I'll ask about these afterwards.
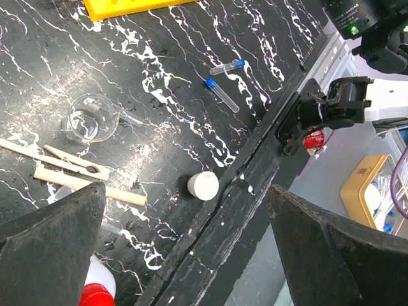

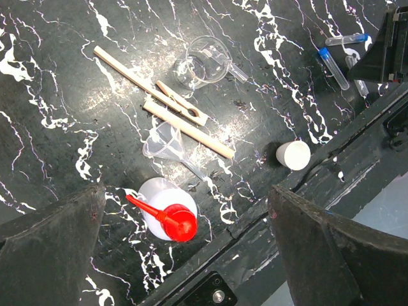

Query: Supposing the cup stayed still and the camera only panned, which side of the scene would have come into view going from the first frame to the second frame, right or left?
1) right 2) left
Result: 2) left
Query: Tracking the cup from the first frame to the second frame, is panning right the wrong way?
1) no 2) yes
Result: 1) no
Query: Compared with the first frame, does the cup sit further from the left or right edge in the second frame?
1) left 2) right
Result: 1) left
